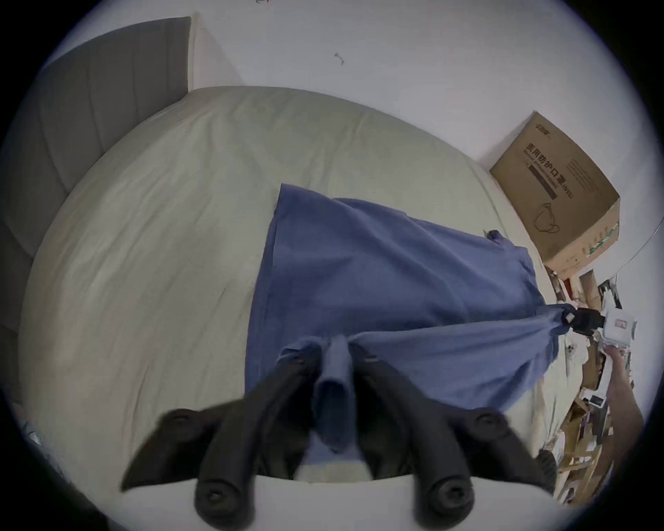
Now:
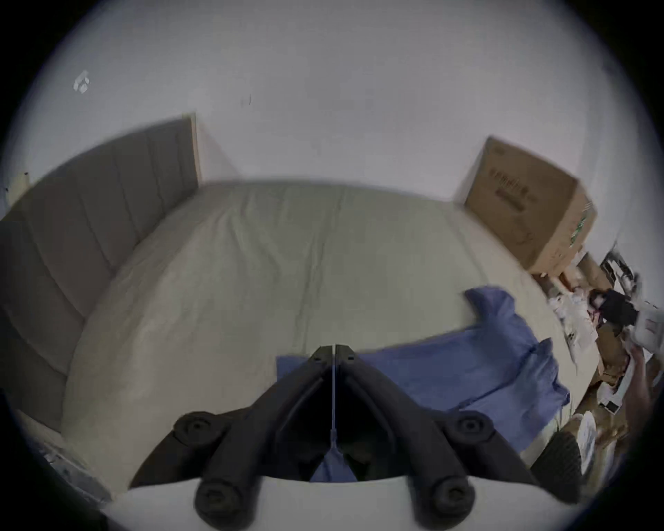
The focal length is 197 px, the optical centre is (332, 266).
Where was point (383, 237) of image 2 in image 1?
[410, 168]
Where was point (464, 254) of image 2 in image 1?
[493, 218]
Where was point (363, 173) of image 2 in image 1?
[388, 101]
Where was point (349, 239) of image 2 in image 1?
[367, 157]
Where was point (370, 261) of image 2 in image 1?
[393, 189]
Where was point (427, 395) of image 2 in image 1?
[448, 397]
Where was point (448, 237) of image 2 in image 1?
[477, 194]
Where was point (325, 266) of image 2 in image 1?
[332, 181]
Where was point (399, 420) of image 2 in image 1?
on the gripper
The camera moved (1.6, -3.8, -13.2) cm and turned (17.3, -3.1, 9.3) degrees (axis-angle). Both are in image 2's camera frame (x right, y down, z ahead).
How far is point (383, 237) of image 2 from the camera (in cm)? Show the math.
Same point in image 1: (410, 168)
Lens distortion: too large to triangulate
Depth ≈ 54.4 cm
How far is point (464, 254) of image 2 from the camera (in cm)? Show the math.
Same point in image 1: (493, 218)
Lens distortion: too large to triangulate
Depth ≈ 54.9 cm
